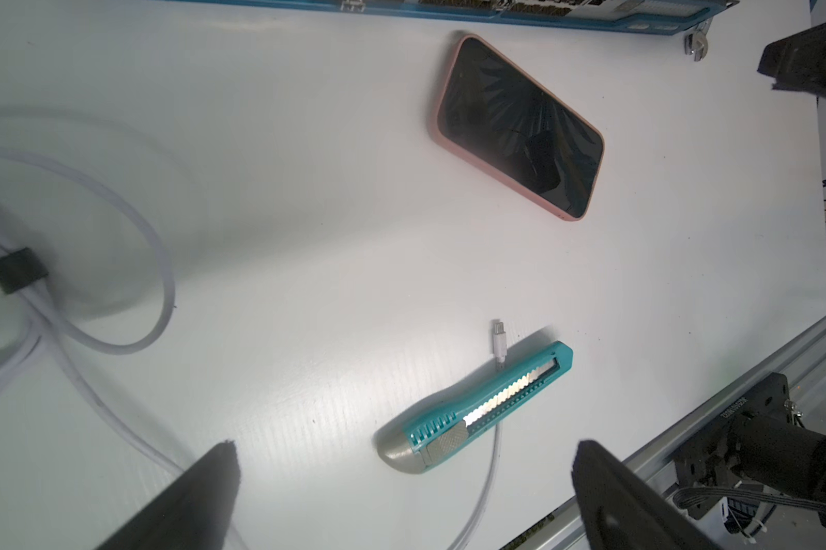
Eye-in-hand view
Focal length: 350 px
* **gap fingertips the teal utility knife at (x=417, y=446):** 14.5 centimeters
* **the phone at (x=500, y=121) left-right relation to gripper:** right
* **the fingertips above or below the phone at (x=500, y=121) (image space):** below
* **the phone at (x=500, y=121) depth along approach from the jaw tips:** 19.7 centimeters
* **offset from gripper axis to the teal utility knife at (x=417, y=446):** right 0.8 centimeters / down 11.5 centimeters
